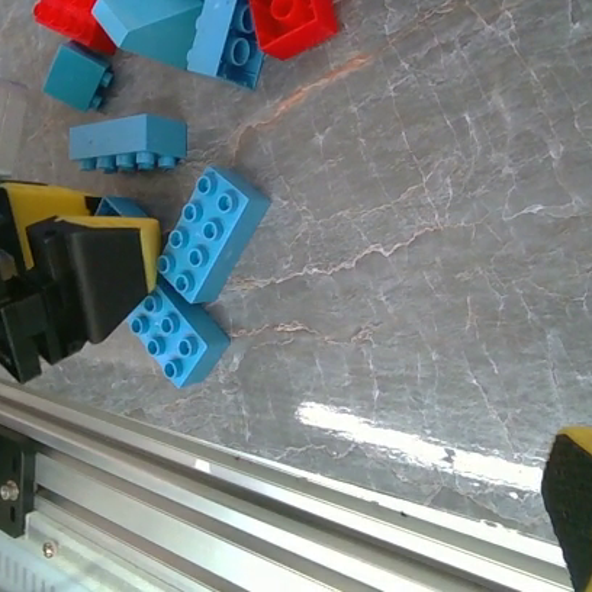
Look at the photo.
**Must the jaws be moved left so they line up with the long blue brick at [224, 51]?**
Yes.

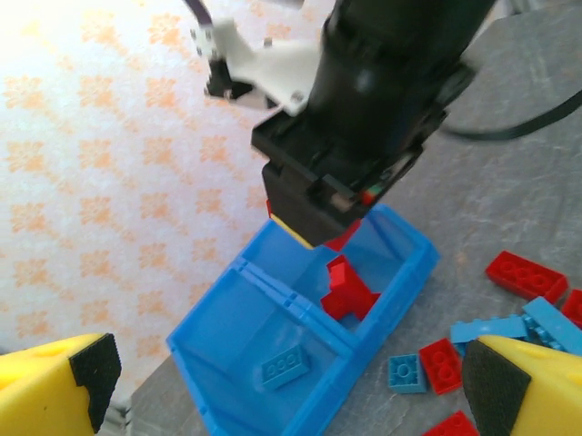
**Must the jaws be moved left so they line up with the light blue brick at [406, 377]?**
No.

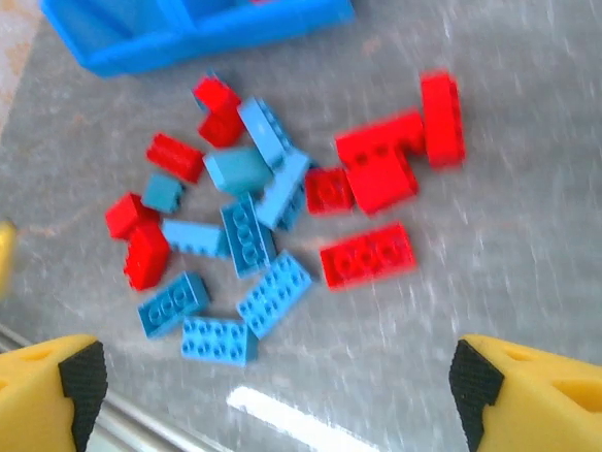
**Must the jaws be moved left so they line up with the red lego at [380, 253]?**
No.

